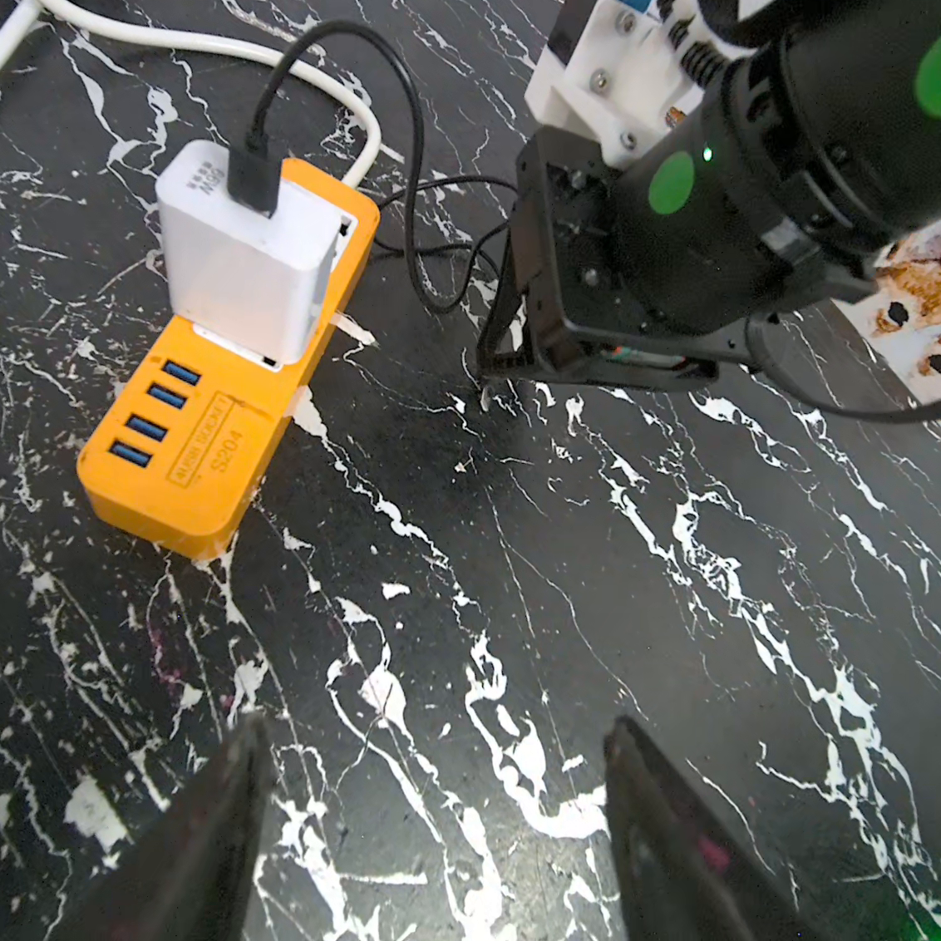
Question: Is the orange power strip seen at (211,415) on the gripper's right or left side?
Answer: left

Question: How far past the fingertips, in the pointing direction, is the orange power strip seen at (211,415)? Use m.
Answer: approximately 0.111 metres

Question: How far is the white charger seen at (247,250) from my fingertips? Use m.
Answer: approximately 0.134 metres

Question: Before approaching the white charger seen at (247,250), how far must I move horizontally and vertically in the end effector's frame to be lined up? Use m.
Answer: left: 0.056 metres; up: 0.059 metres

